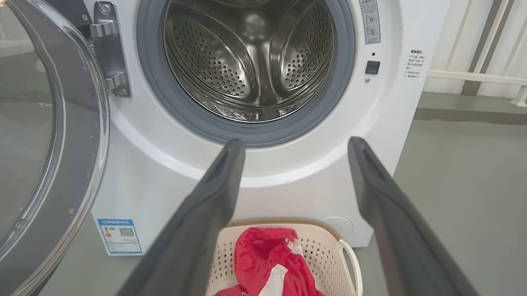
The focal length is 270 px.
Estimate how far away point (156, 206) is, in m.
0.53
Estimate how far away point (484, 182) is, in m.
1.04
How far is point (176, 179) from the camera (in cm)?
50.3
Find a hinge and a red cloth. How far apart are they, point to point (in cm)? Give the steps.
Hinge: pixel (102, 35), depth ≈ 36.4 cm
Red cloth: pixel (265, 254), depth ≈ 55.4 cm
Difference in the image plane ≈ 45.1 cm
Depth difference = 55.4 − 36.4 = 19.0 cm
Straight-line distance = √(difference in the image plane² + depth difference²) = √(45.1² + 19.0²) = 48.9 cm
